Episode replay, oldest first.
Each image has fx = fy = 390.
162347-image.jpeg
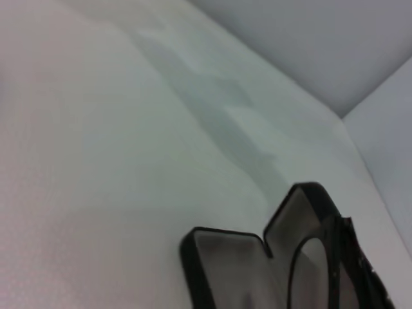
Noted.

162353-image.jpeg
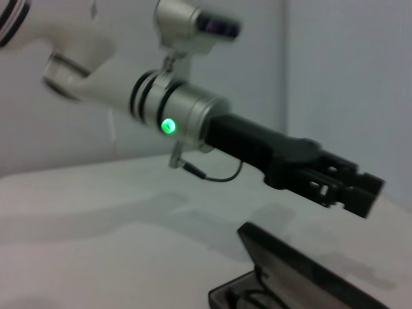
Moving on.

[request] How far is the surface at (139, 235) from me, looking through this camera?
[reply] 52.0 centimeters
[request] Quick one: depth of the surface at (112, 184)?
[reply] 67.6 centimeters
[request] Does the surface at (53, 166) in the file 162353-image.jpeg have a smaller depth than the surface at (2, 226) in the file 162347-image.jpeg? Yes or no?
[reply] No
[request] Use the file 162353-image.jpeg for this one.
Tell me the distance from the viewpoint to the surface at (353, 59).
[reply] 59.0 centimeters
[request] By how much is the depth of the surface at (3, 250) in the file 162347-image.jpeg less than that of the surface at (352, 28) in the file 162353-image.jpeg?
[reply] 40.1 centimeters
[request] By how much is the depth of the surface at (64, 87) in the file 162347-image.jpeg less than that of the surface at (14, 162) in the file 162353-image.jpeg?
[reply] 43.4 centimeters
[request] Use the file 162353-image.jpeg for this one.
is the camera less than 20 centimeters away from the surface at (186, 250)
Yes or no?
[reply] No
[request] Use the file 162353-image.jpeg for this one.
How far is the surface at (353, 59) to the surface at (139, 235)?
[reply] 40.5 centimeters
